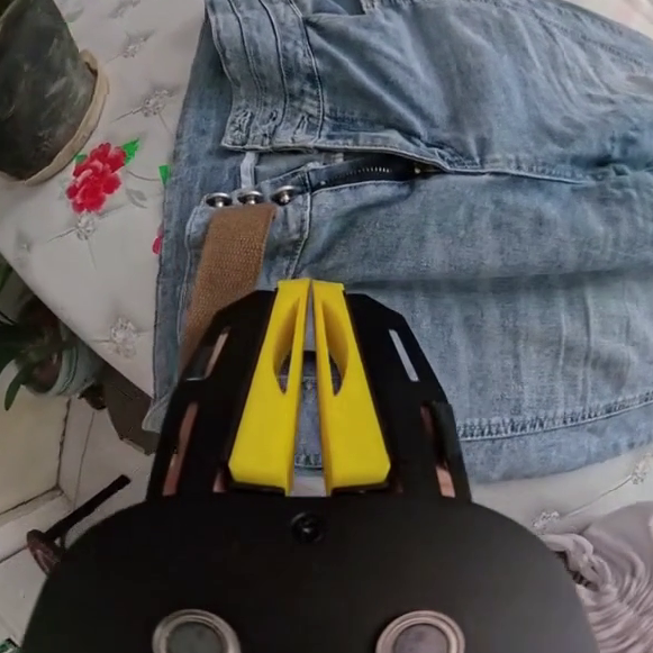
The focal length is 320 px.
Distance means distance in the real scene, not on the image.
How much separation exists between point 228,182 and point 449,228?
20.4cm

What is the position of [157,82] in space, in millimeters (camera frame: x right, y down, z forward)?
(-220, -308, 294)

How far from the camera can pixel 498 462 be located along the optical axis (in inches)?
9.86

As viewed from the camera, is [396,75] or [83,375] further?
[83,375]

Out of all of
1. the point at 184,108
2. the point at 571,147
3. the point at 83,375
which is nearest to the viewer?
the point at 571,147

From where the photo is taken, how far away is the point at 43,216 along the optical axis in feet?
1.024

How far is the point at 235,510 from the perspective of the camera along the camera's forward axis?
5.4 centimetres

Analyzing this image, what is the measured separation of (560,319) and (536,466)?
0.456ft

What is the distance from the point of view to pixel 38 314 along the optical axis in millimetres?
748

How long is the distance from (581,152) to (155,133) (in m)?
0.466

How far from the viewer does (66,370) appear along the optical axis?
0.738 m

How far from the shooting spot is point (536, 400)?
9.53 inches

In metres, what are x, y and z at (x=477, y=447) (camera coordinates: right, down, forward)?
(0.129, 0.107, 0.248)

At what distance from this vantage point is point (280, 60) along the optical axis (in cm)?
23.1

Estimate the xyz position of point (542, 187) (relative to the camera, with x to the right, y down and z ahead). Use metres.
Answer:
(0.194, -0.117, 0.225)

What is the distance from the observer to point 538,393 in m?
0.242

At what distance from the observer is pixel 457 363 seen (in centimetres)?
24.5

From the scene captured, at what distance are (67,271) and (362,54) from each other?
41.5 cm

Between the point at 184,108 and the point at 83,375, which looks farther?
the point at 83,375

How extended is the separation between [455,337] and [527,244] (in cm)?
10.0

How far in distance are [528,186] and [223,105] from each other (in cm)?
31.9

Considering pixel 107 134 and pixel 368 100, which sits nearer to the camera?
pixel 368 100

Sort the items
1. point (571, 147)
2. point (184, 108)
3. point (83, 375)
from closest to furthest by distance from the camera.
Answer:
point (571, 147) → point (184, 108) → point (83, 375)
